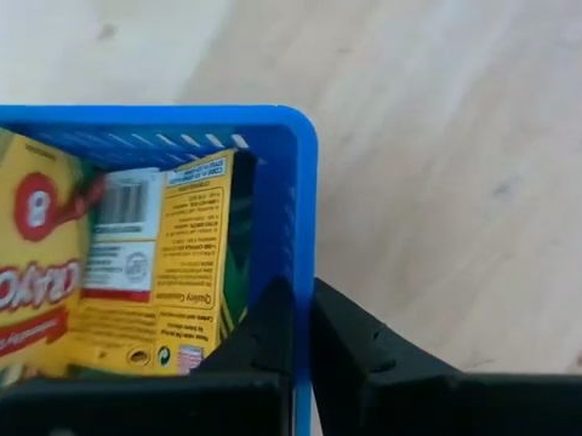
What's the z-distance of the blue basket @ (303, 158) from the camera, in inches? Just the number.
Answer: 3.6
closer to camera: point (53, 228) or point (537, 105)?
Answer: point (53, 228)
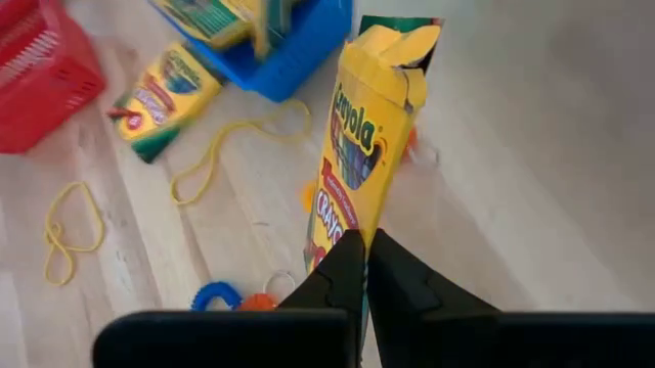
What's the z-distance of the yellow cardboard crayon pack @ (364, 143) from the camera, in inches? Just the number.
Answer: 3.9
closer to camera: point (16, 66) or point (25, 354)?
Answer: point (25, 354)
